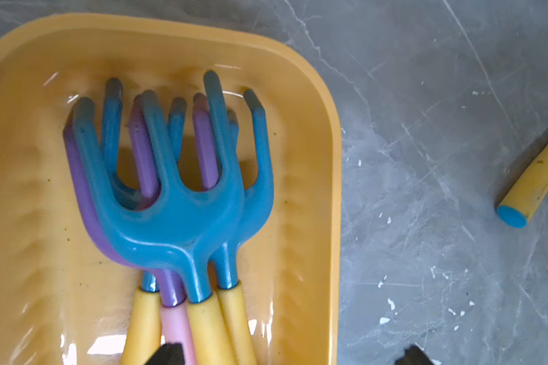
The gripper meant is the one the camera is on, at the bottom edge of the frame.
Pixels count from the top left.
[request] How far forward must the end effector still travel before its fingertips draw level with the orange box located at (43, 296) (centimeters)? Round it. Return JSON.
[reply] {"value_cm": 8}
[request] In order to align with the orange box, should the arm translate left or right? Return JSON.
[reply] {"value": "left"}
